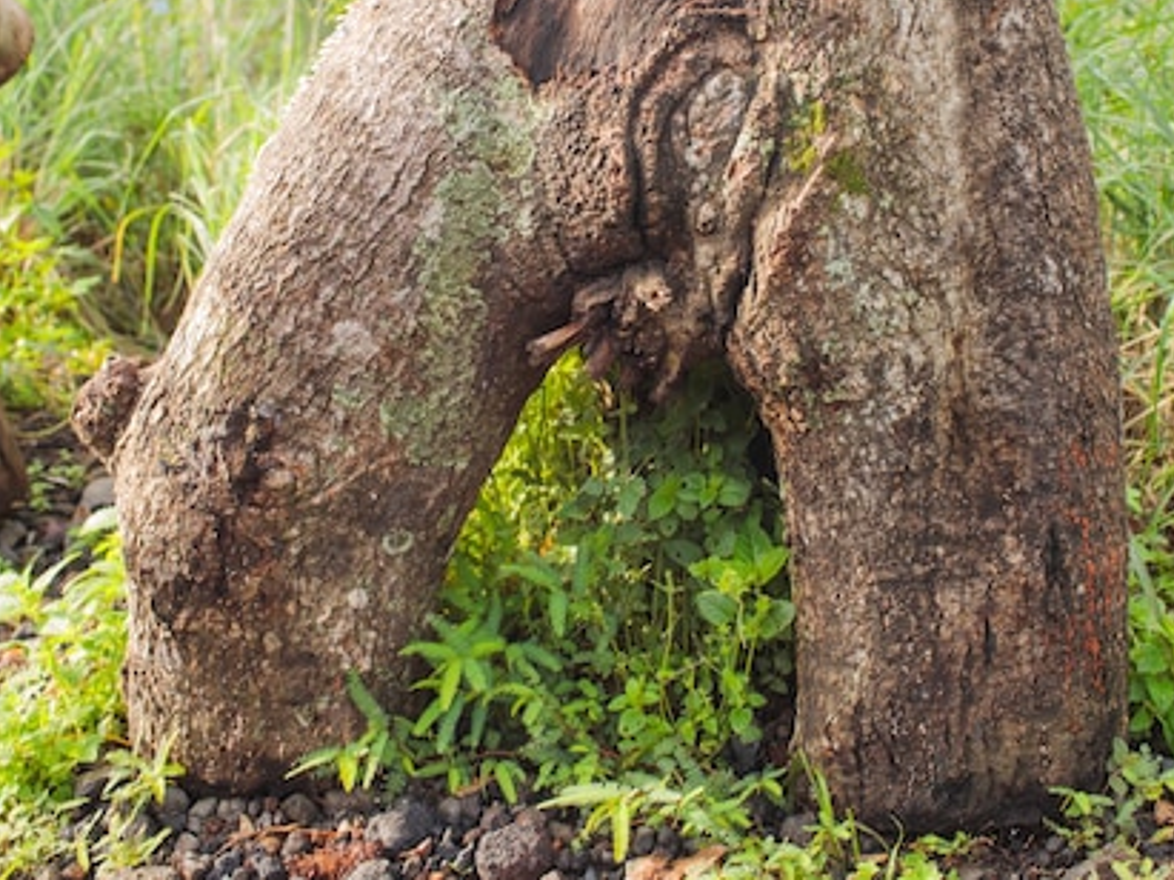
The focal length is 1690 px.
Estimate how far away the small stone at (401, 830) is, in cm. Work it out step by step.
Edge pixels: (373, 843), (435, 808)
Actual size ≈ 9.2 cm
Size in the image = √((435 - 373)² + (843 - 808)²) = 71 px
Depth = focal length · actual size / size in the image = 1690 · 9.2 / 71 = 219.0 cm
